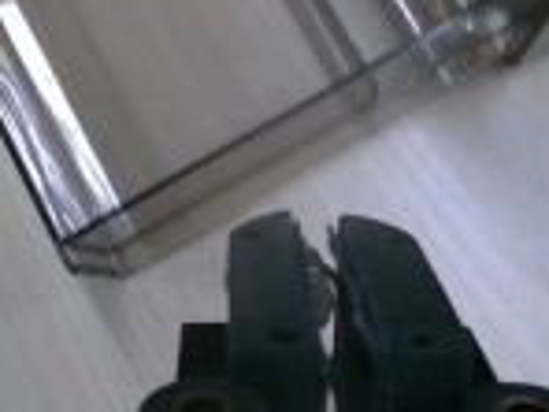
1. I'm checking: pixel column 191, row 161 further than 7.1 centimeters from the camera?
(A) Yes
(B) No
(A) Yes
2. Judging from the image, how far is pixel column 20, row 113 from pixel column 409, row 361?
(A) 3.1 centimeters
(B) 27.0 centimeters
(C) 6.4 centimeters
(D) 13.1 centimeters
(D) 13.1 centimeters
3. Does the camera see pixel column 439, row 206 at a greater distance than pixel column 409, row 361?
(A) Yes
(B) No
(A) Yes
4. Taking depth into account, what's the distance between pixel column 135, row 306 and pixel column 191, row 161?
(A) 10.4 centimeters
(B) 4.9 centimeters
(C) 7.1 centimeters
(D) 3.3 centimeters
(D) 3.3 centimeters
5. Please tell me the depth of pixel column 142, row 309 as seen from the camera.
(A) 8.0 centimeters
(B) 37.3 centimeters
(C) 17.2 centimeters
(C) 17.2 centimeters
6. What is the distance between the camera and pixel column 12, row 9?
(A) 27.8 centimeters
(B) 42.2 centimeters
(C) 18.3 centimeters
(C) 18.3 centimeters
